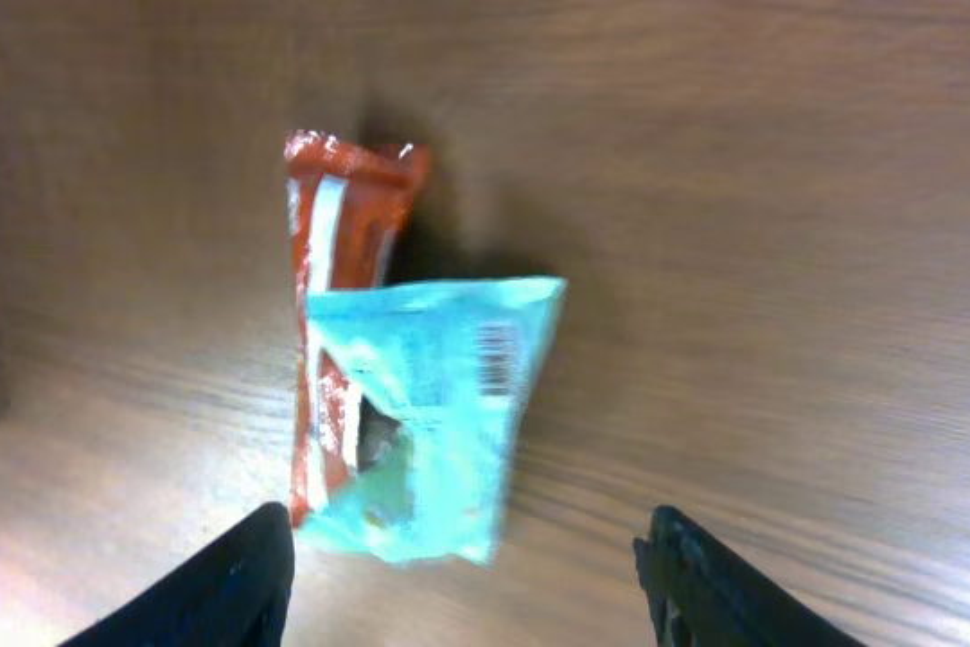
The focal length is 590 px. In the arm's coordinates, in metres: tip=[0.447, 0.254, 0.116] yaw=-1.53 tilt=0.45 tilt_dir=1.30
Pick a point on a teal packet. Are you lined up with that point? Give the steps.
Teal packet: pixel (440, 342)
Spot straight below the gripper: (618, 326)
Error right in the image ≈ -0.048 m
Error up in the image ≈ 0.000 m
Image right, in the arm's axes = (cos(yaw), sin(yaw)) = (cos(-1.53), sin(-1.53)) = (0.041, -0.999)
Image up, in the arm's axes = (-sin(yaw), cos(yaw)) = (0.999, 0.041)
Move = error right × image right + error up × image up = -0.048 × (0.041, -0.999) + 0.000 × (0.999, 0.041) = (-0.002, 0.048) m
New position = tip + move = (0.447, 0.254) + (-0.002, 0.048) = (0.445, 0.302) m
Distance to move = √((-0.002)² + 0.048²) = 0.048 m
Lined up (within 0.02 m)? 0.048 ≥ 0.02, so no
